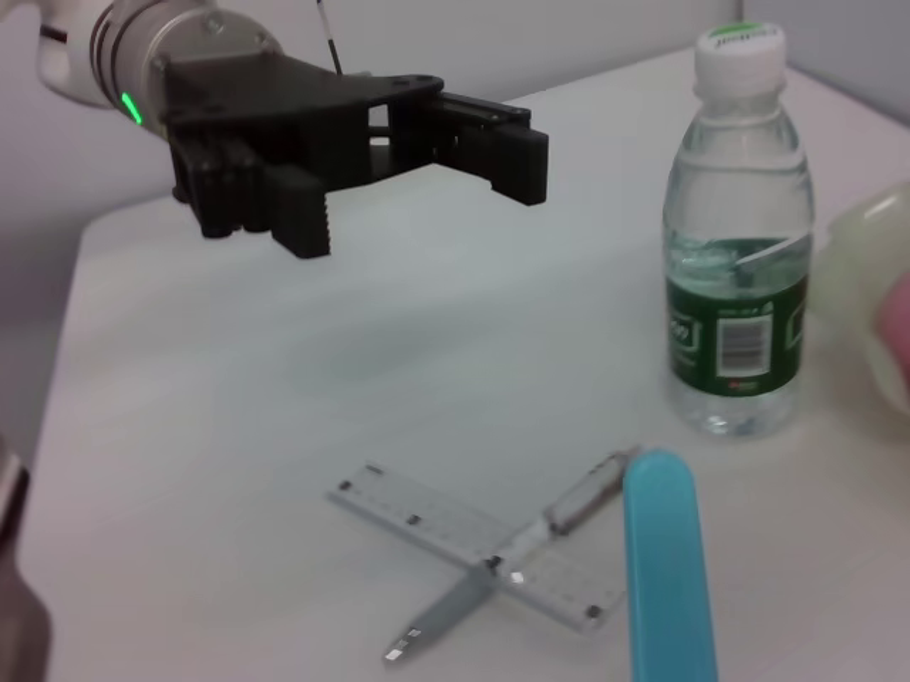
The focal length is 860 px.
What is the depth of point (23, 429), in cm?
82.1
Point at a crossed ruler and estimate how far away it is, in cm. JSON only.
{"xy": [414, 503], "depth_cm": 40.1}
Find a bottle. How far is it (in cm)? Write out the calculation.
Pixel: (738, 242)
Edges: (663, 229), (812, 229)
Span in the image = 812 - 663 = 149 px
Physical span ~ 5.7 cm
Depth = focal length * physical span / span in the image = 860 * 5.7 / 149 = 32.9 cm
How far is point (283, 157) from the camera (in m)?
0.280
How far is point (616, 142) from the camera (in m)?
0.665
